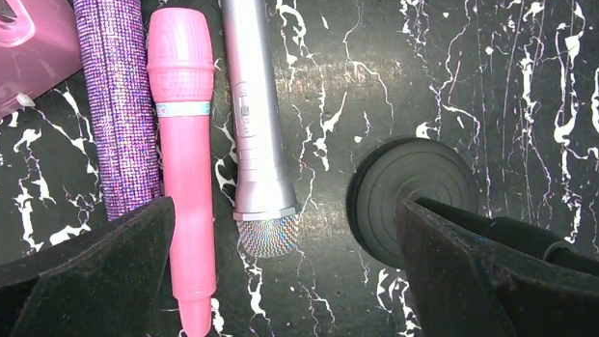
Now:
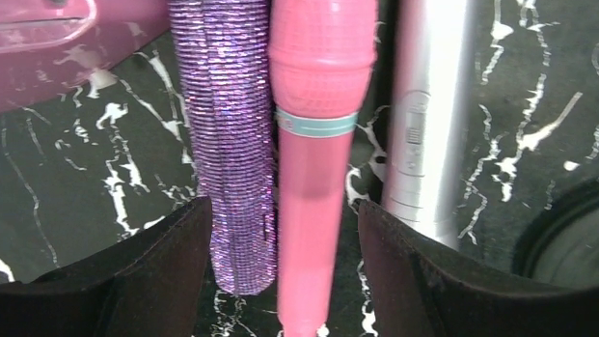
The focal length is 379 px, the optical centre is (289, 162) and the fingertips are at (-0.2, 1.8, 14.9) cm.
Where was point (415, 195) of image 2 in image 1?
[253, 150]
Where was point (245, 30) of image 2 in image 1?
[131, 56]
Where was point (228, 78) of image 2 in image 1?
[120, 84]
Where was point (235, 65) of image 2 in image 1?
[125, 75]
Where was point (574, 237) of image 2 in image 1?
[371, 181]
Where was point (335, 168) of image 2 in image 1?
[199, 141]
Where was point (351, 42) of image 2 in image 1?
[195, 52]
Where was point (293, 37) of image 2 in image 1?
[160, 51]
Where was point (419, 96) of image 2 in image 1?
[242, 85]
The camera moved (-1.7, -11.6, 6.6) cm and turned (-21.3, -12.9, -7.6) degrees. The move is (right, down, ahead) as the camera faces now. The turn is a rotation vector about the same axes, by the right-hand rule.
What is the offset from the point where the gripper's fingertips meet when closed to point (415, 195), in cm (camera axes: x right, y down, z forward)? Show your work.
In image 1: (253, 150)
Lens distortion: small
Corrected for the turn = (253, 150) rotated by (21.3, 12.9, 7.6) degrees = (352, 0)
Parallax in y = 0 − 195 = -195 px
Pixels from centre = 0 − 162 = -162 px
Depth = (focal length × move down − pixels from centre × move ahead) / parallax = (379 × (-11.6) − (-162) × 6.6) / (-195) = (-4396.4 − (-1069.2)) / (-195) = -3327.2 / (-195) = 17.1 cm
Right of the camera = (x − centre x) × depth / focal length = (415 − 289) × 17.1 / 379 = 5.7 cm
Down from the camera = (y − centre y) × depth / focal length = (195 − 162) × 17.1 / 379 = 1.5 cm
Offset = (right, down, depth) − fingertips = (5.7, 1.5, 17.1) − (-0.2, 1.8, 14.9) = (5.9, -0.3, 2.2) cm
Would closing now pinch that exact spot? no
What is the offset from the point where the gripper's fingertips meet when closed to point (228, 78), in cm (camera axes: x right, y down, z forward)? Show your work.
In image 1: (120, 84)
Lens distortion: small
Corrected for the turn = (120, 84) rotated by (21.3, 12.9, 7.6) degrees = (218, -90)
Parallax in y = -90 − 78 = -168 px
Pixels from centre = -90 − 162 = -252 px
Depth = (focal length × move down − pixels from centre × move ahead) / parallax = (379 × (-11.6) − (-252) × 6.6) / (-168) = (-4396.4 − (-1663.2)) / (-168) = -2733.2 / (-168) = 16.3 cm
Right of the camera = (x − centre x) × depth / focal length = (228 − 289) × 16.3 / 379 = -2.6 cm
Down from the camera = (y − centre y) × depth / focal length = (78 − 162) × 16.3 / 379 = -3.6 cm
Offset = (right, down, depth) − fingertips = (-2.6, -3.6, 16.3) − (-0.2, 1.8, 14.9) = (-2.4, -5.4, 1.4) cm
Would closing now pinch that exact spot? no
